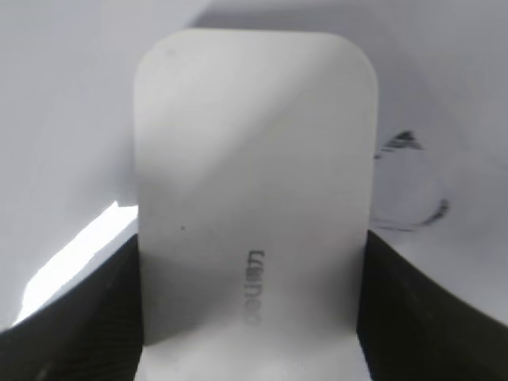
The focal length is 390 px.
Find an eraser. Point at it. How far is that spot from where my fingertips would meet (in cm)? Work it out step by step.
Where the fingertips would meet: pixel (252, 257), depth ≈ 12.1 cm
Eraser: pixel (252, 199), depth ≈ 9.8 cm
Ahead = object depth - fingertip depth = 9.8 - 12.1 = -2.3 cm
Right of the fingertips ≈ 0.0 cm
Down from the fingertips ≈ -1.9 cm
Total distance = sqrt(ahead^2 + right^2 + down^2) = sqrt((-2.3)^2 + 0.0^2 + (-1.9)^2) = 3.0 cm
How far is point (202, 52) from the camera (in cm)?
9.2
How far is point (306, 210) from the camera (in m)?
0.10
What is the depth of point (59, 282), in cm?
15.7
